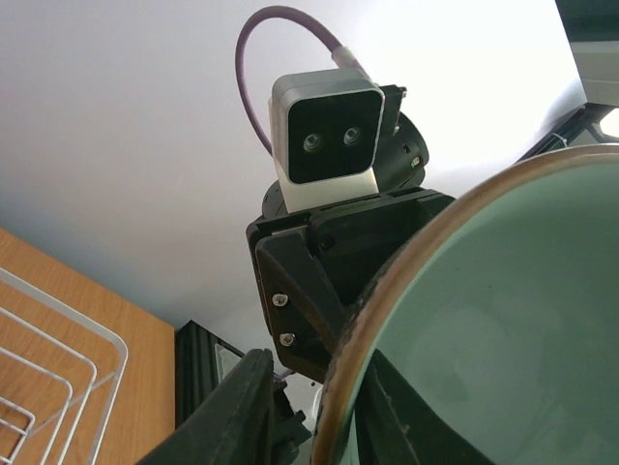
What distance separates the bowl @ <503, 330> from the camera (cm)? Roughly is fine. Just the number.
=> 12
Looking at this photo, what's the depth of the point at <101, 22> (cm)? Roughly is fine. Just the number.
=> 53
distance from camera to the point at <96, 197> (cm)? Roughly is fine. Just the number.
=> 62
